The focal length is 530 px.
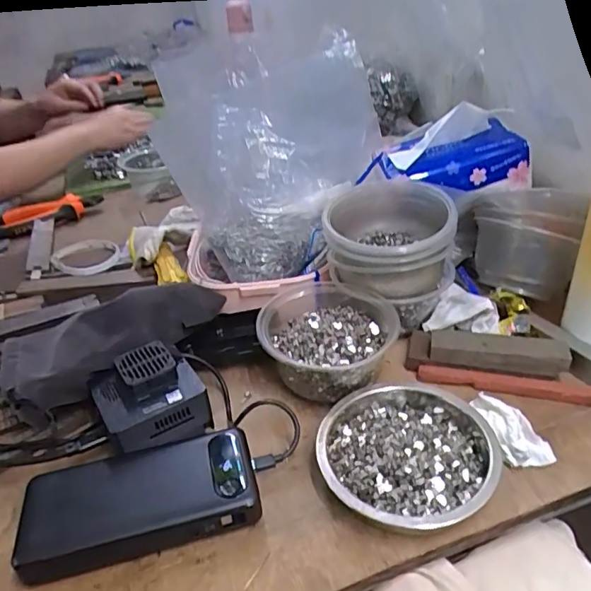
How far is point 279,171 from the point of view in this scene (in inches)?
21.03

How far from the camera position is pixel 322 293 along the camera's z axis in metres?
0.489

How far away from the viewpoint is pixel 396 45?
736 mm

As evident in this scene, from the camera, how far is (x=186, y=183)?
1.121m

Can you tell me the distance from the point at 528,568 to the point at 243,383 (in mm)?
266

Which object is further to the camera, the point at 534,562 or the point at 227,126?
the point at 227,126

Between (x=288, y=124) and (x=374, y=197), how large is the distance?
0.379 ft

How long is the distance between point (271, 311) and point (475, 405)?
18.9 centimetres

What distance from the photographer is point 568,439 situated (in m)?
0.401

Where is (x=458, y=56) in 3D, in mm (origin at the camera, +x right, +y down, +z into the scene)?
(179, -263, 584)

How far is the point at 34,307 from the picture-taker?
0.584 meters

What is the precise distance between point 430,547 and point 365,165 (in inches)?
15.43

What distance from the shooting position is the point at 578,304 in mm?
461

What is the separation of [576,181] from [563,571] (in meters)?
0.342

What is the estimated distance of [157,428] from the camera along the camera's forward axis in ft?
1.314

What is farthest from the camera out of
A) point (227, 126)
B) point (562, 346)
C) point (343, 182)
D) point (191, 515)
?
point (343, 182)

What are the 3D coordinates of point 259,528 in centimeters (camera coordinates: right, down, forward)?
(-2.4, 15.7, 35.8)

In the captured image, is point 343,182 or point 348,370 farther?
point 343,182

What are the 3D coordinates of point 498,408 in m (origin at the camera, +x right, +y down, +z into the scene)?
(0.154, 0.086, 0.403)

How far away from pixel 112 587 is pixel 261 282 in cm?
28.0

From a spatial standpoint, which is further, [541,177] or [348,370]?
[541,177]

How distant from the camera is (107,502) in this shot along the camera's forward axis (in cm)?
36.1

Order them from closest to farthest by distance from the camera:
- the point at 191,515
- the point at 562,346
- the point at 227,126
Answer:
the point at 191,515
the point at 562,346
the point at 227,126
